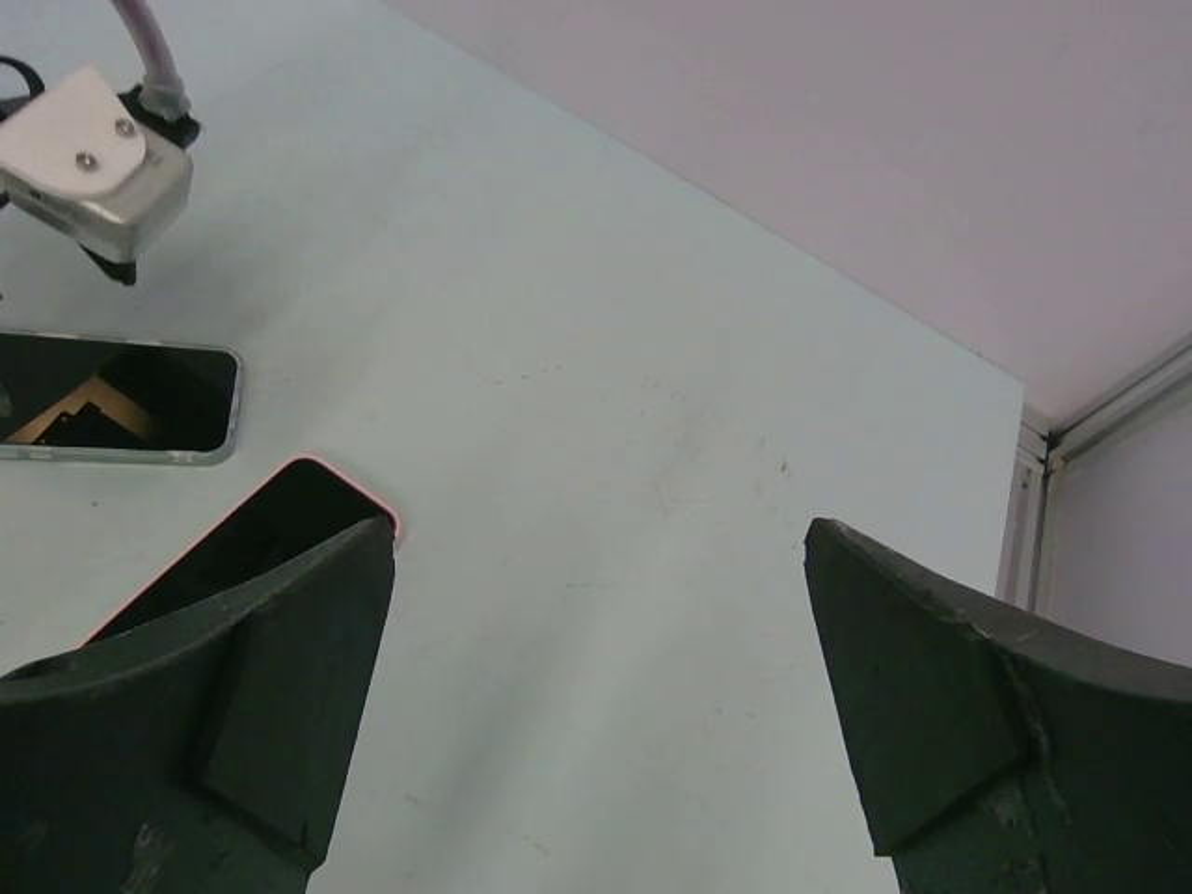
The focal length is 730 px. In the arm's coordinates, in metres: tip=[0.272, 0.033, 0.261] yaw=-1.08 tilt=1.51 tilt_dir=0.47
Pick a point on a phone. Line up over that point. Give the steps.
Phone: at (81, 399)
Spot straight below the gripper: (448, 776)
Gap right in the picture: about -0.217 m
Gap up in the picture: about 0.173 m
Picture right, in the arm's axes = (cos(yaw), sin(yaw)) = (cos(-1.08), sin(-1.08)) = (0.471, -0.882)
Picture up, in the arm's axes = (-sin(yaw), cos(yaw)) = (0.882, 0.471)
Move = gap right * picture right + gap up * picture up = -0.217 * (0.471, -0.882) + 0.173 * (0.882, 0.471) = (0.050, 0.273) m
Target = tip + move = (0.272, 0.033) + (0.050, 0.273) = (0.322, 0.306) m
Length of the move = sqrt(0.050^2 + 0.273^2) = 0.278 m
Lined up before moving (within 0.02 m)? 0.278 >= 0.02, so no
